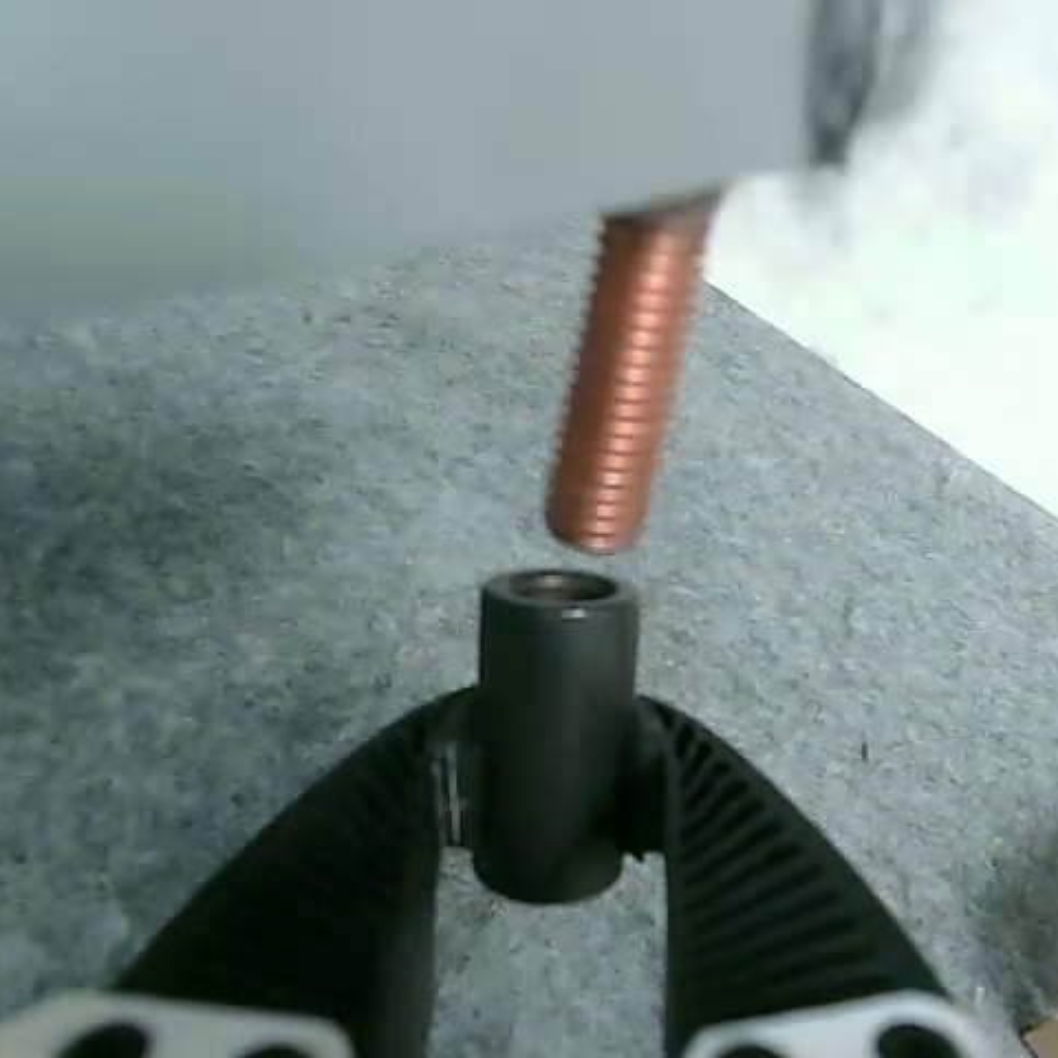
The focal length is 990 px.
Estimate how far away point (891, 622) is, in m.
0.345
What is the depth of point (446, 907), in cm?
21.2
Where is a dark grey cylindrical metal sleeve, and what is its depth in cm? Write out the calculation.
Pixel: (552, 706)
Endpoints: (544, 903), (558, 572)
Size in the image = sqrt((558 - 544)^2 + (903 - 572)^2) = 331 px
Actual size ≈ 3.7 cm
Distance = focal length * actual size / size in the image = 990 * 3.7 / 331 = 11.1 cm
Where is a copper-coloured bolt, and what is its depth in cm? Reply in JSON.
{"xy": [607, 391], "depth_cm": 7.5}
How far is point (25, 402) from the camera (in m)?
0.278
